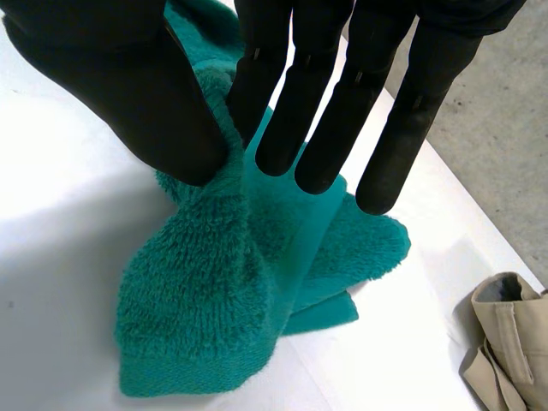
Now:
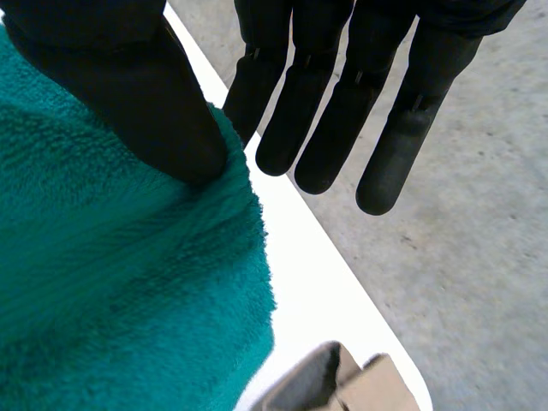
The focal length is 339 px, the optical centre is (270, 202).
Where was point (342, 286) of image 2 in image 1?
[489, 235]
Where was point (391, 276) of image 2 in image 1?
[540, 227]
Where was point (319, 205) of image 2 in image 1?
[457, 160]
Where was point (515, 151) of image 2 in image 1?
out of view
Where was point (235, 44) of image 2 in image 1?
hidden
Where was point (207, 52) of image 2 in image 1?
hidden
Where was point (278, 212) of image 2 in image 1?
[425, 165]
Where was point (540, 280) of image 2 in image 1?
out of view
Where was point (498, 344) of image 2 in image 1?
out of view
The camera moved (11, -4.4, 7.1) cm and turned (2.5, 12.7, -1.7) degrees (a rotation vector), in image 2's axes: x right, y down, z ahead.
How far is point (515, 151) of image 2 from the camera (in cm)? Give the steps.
Same point in image 1: out of view, so can't triangulate
Estimated depth ≈ 45.0 cm
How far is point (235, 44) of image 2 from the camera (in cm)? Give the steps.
Same point in image 1: hidden, so can't triangulate
Estimated depth ≈ 60.4 cm
